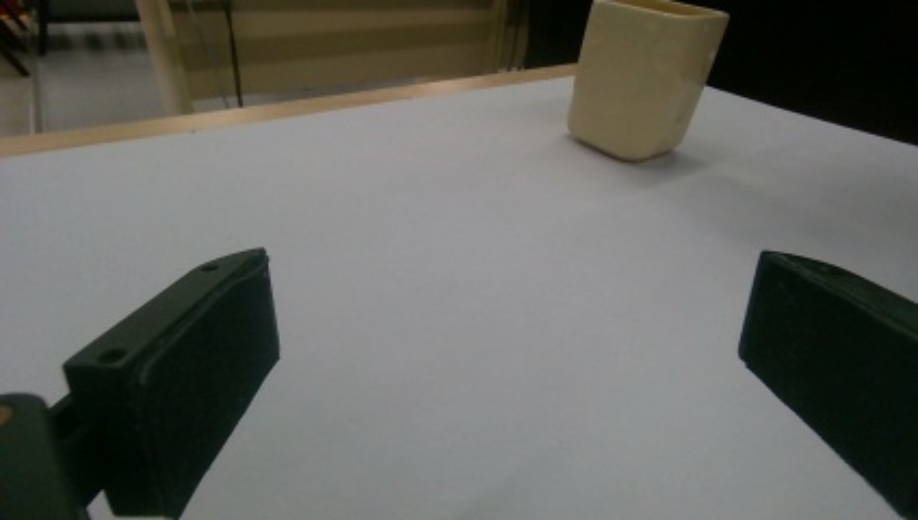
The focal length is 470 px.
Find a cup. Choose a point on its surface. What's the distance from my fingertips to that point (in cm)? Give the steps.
Where the fingertips would meet: at (501, 268), depth ≈ 11.2 cm
Cup: at (644, 74), depth ≈ 34.2 cm
Forward = object depth - fingertip depth = 34.2 - 11.2 = 23.0 cm
Right of the fingertips ≈ 12.5 cm
Down from the fingertips ≈ -13.8 cm
Straight-line distance = √(forward² + right² + down²) = √(23.0² + 12.5² + (-13.8)²) = 29.6 cm
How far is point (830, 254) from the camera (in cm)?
29.9
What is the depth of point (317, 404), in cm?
17.8
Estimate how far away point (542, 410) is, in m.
0.185
